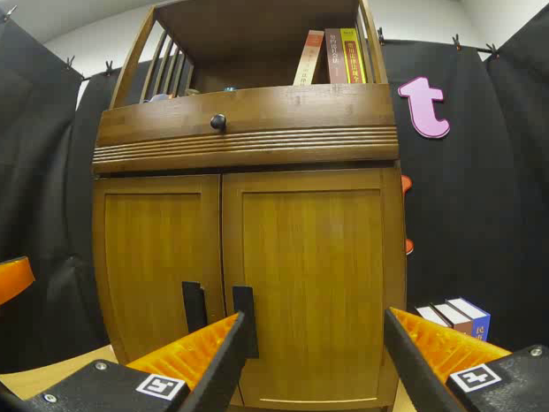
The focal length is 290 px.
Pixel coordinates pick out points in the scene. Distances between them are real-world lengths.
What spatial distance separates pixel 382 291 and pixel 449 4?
2544 millimetres

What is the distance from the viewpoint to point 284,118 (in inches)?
17.36

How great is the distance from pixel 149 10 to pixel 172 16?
0.262 ft

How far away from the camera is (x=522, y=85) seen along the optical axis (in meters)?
0.686

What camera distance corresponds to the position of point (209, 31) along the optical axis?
27.99 inches

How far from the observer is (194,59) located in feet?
2.798

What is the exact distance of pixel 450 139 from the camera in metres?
0.834

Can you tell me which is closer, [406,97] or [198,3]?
[198,3]

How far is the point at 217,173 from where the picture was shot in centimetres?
46.3

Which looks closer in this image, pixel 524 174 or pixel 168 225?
pixel 168 225

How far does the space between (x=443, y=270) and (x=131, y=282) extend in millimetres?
878

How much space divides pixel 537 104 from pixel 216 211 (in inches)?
45.33

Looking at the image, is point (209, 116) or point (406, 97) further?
point (406, 97)

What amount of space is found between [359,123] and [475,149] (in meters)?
0.701

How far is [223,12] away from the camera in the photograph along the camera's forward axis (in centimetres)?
63.5

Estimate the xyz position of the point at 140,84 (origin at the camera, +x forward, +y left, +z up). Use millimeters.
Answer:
(908, 533, 510)

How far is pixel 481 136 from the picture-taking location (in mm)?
805

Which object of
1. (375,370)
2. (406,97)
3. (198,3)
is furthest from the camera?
(406,97)

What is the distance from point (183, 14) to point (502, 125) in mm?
1210

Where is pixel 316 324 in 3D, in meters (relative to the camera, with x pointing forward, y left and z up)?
(0.414, -0.061, -0.217)

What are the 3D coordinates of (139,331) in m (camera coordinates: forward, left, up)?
(0.454, 0.265, -0.277)

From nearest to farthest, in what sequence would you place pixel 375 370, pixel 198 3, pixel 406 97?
pixel 375 370, pixel 198 3, pixel 406 97

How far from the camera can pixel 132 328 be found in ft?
1.497
